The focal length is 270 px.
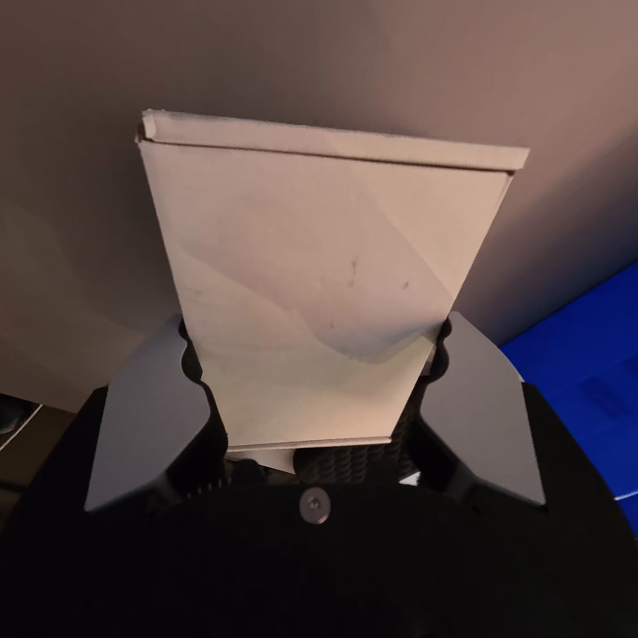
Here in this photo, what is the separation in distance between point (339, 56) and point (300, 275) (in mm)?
85

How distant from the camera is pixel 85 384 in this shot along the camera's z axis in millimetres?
186

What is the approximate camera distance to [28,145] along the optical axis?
4.16 inches

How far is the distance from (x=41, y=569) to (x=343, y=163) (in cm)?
10.5

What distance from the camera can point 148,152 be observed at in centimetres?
6.8

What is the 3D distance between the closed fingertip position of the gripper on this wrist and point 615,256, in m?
0.191

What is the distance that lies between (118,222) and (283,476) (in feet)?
1.410

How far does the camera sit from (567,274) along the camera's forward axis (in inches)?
6.82

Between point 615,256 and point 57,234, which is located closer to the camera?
point 57,234

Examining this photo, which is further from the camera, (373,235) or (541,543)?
(373,235)

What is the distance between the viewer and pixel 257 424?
0.141 meters

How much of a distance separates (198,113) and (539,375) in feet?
0.768

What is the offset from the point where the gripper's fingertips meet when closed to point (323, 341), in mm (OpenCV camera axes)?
(3, 16, -35)

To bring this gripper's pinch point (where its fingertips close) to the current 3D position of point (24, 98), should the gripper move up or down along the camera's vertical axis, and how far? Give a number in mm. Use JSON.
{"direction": "up", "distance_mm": 74}

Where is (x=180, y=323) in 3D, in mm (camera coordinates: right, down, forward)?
(-57, 2, 111)

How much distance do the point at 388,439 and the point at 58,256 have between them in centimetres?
20.1

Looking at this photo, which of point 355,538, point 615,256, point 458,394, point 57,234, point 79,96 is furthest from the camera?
point 615,256

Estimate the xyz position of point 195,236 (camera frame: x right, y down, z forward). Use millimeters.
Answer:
(-38, -25, 82)

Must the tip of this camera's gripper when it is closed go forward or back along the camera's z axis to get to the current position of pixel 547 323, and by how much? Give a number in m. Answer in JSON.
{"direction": "forward", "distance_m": 0.044}

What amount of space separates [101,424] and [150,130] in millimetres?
75

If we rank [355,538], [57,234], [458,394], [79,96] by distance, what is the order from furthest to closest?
[57,234]
[79,96]
[458,394]
[355,538]

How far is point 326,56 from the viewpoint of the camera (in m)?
0.100

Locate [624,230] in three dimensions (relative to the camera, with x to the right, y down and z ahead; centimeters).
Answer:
(17.9, -5.2, 15.7)

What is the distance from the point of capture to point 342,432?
0.497 feet

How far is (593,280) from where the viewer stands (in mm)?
178

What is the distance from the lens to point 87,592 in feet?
0.134

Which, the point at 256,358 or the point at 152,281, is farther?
the point at 152,281
